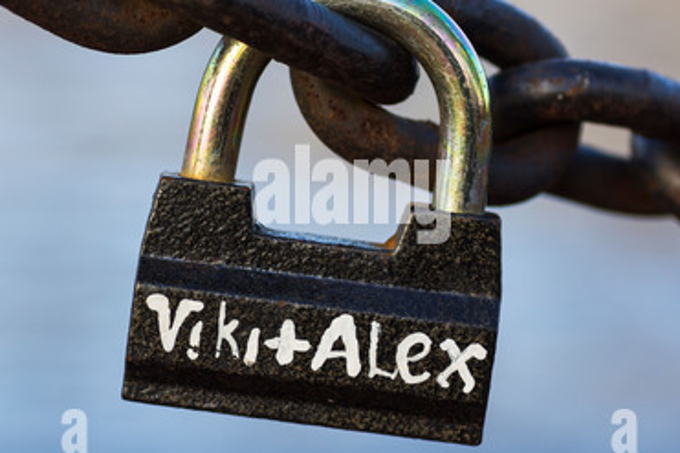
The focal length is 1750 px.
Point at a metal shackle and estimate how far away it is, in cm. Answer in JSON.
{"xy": [405, 32], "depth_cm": 31.4}
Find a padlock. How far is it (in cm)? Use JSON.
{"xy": [325, 288], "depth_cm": 31.7}
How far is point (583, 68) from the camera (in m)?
0.350
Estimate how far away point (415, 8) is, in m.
0.312
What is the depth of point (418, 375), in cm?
31.8
